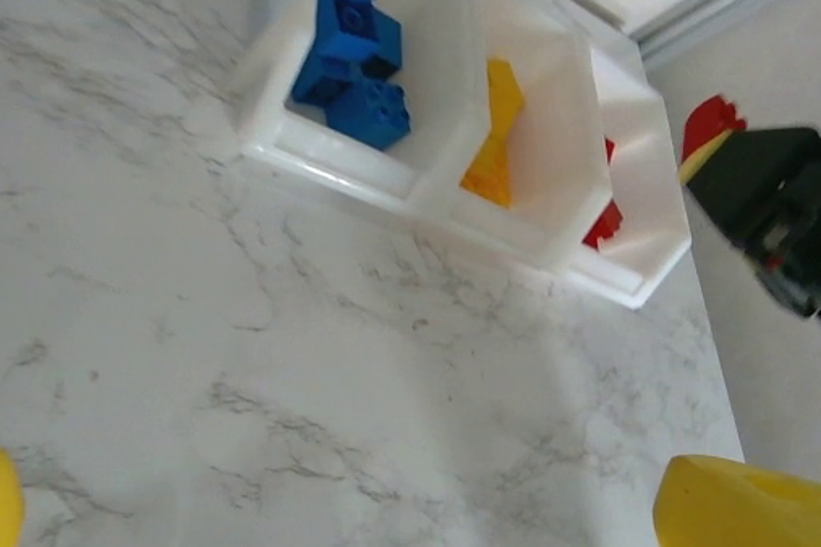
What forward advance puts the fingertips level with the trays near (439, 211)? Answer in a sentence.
The trays near (439, 211) are 0.288 m ahead.

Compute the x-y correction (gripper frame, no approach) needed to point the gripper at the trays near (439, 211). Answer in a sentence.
Go 0.059 m right and 0.076 m down.

